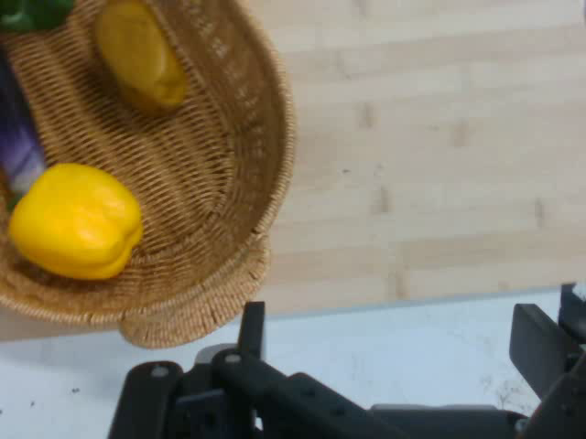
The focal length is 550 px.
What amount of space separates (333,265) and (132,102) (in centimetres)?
19.2

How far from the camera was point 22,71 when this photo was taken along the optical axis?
428 millimetres

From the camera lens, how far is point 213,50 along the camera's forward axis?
0.41 meters

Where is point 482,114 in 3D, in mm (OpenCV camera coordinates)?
(151, -83, 444)

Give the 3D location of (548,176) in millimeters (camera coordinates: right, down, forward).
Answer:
(202, -34, 443)

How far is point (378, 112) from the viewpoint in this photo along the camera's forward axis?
44.1 cm

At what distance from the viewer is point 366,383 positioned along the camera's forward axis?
42.2 cm

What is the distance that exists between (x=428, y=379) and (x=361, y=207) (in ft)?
0.46

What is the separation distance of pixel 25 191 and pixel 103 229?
0.251ft

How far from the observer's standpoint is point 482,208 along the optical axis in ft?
1.44

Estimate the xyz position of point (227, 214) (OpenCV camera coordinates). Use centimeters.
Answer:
(-5.0, -0.3, 41.5)

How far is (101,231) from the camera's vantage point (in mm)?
361

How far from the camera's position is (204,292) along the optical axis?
0.38 metres

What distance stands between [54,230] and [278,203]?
143mm

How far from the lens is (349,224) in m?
0.43

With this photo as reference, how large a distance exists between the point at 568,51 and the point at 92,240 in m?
0.39

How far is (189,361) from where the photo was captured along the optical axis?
1.385 feet

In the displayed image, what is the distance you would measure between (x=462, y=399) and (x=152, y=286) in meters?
0.25
